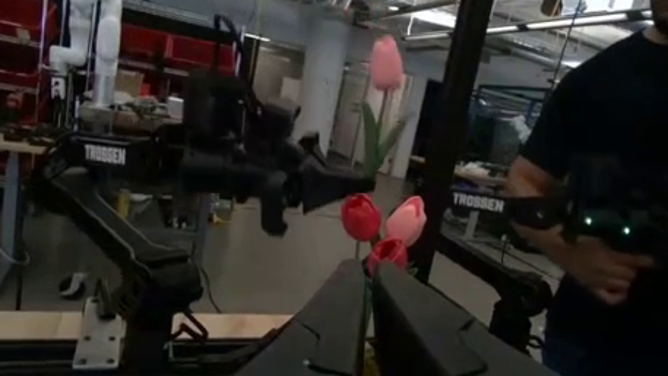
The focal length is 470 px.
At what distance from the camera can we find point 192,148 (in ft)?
1.672

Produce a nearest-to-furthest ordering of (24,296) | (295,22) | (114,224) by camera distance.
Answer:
(114,224) < (24,296) < (295,22)

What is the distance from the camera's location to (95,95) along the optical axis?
2.254 metres

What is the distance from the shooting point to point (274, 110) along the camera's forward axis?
0.497 meters

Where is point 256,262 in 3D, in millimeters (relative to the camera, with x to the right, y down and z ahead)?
(-560, 540, 3403)

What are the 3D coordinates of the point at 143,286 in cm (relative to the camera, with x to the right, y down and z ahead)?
(-22.7, 11.7, 55.8)

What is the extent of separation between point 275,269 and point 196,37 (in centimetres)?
201.1

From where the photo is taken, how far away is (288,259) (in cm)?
356.6

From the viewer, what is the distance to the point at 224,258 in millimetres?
3345

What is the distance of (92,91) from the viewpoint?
225.5 cm

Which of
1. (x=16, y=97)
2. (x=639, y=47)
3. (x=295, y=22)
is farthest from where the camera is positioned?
(x=295, y=22)

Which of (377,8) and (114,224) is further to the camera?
(377,8)

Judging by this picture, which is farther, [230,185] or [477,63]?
[477,63]

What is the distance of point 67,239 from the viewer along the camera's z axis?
118.71 inches

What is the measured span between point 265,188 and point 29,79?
348.3 cm

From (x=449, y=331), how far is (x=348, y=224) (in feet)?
1.137

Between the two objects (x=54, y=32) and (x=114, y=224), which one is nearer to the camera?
(x=114, y=224)

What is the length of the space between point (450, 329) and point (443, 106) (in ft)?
2.028

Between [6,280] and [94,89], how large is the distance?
1.089 m

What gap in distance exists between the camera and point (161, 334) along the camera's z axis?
0.587m

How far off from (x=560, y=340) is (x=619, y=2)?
4596 millimetres

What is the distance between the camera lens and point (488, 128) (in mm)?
5462

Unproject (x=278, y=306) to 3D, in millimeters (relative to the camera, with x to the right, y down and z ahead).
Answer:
(-329, 701, 2776)
